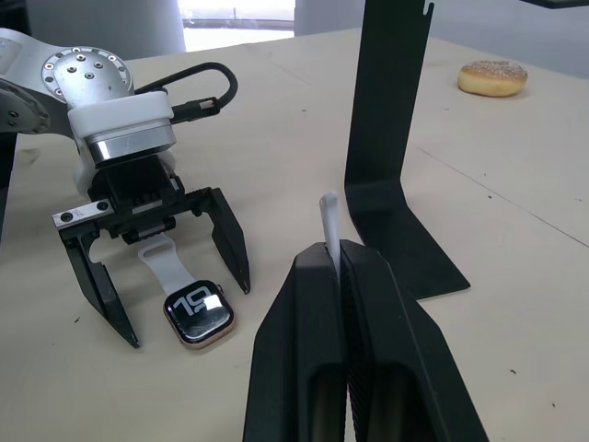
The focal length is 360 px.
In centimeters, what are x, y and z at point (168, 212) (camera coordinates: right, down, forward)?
(-8.0, -0.6, 23.7)

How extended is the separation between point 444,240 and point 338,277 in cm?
22.8

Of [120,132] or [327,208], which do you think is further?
[120,132]

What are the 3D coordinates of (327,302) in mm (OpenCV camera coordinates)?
(6, 15, 68)

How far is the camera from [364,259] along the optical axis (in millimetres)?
79

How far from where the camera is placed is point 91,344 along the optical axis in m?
0.217

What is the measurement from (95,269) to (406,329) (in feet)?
0.670

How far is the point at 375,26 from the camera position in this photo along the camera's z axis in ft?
0.762

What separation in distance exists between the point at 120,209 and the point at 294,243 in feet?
0.406

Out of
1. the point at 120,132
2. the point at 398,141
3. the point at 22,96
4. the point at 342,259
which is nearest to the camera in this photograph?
the point at 342,259

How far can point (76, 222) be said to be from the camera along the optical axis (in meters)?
0.209

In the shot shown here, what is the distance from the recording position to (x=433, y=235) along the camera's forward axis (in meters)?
0.289

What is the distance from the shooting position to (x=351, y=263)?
78mm

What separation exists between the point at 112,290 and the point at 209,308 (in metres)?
0.057

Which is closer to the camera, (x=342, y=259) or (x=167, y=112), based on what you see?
(x=342, y=259)

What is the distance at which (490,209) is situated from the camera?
1.032 ft

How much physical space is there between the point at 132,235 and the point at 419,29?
0.757ft

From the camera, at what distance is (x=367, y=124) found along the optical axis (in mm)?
281

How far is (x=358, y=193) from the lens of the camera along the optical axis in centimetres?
31.6

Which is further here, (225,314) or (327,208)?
(225,314)

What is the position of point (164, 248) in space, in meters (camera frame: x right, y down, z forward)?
(-0.097, 0.020, 0.275)

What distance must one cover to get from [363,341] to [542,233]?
0.295 metres

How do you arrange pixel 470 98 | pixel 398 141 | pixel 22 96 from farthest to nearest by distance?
pixel 470 98 > pixel 398 141 > pixel 22 96
